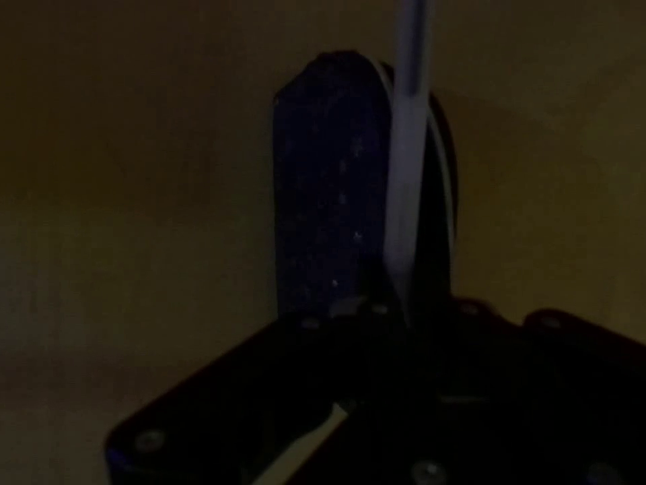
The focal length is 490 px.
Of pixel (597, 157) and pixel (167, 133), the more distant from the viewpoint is pixel (597, 157).
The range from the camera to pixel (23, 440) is 28.6 centimetres.
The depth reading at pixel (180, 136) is 27.6 centimetres.
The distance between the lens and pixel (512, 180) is 35.0 centimetres.
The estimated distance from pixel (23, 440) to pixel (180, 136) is 20.1 centimetres.
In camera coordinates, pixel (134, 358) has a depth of 29.6 centimetres.
